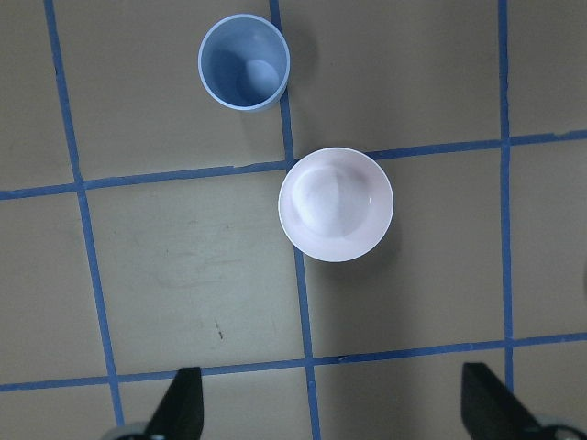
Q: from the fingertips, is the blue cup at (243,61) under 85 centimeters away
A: yep
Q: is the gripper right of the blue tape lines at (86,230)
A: yep
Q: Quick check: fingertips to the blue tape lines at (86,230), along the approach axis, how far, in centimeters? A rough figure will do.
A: 34 centimeters
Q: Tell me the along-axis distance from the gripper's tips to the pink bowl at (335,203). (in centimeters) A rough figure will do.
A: 33 centimeters
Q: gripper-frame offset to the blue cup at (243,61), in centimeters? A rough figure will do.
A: 7 centimeters to the left; 20 centimeters up; 32 centimeters forward
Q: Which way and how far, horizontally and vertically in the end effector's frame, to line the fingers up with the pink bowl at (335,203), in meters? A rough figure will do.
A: 0.03 meters to the right; 0.04 meters up
